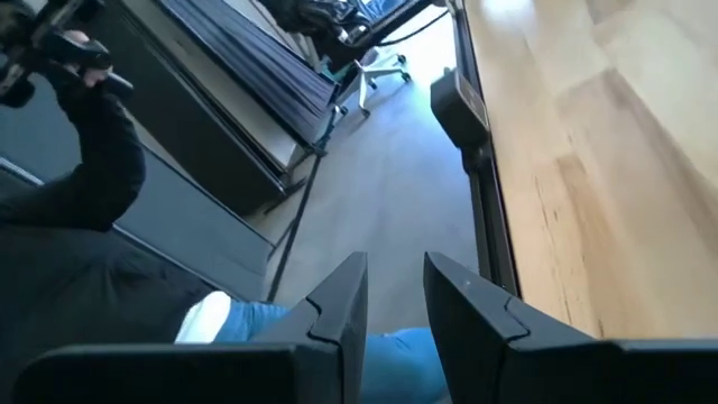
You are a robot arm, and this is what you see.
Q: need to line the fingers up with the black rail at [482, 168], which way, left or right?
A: I'm going with right.
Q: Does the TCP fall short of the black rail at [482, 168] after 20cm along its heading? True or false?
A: False
